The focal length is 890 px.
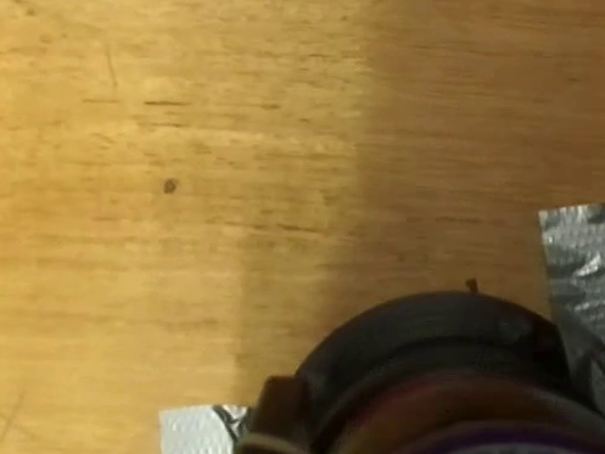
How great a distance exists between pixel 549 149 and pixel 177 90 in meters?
0.11

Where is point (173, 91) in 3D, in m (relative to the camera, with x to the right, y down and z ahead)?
(-0.037, -0.039, 0.267)

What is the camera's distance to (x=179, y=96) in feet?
0.87

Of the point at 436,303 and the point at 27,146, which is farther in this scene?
the point at 27,146

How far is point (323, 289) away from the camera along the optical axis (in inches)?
10.20

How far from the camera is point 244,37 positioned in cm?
26.4

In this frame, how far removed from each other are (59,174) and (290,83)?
7.3cm

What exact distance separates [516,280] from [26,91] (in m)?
0.15

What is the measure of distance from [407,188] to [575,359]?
0.07 meters

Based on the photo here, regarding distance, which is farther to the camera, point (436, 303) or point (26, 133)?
point (26, 133)

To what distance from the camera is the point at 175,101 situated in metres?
0.27

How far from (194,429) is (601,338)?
0.12 metres

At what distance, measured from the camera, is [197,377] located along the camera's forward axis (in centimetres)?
26.4

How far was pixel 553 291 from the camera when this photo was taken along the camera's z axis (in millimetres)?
248

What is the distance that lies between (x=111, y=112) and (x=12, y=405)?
0.302 feet

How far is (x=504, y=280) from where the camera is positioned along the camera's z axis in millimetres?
251

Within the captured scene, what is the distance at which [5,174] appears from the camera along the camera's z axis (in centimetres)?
27.3

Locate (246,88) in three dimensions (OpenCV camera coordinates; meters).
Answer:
(-0.016, -0.040, 0.264)

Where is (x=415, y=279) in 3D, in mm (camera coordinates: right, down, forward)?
(33, 15, 255)

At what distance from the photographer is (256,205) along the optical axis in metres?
0.26
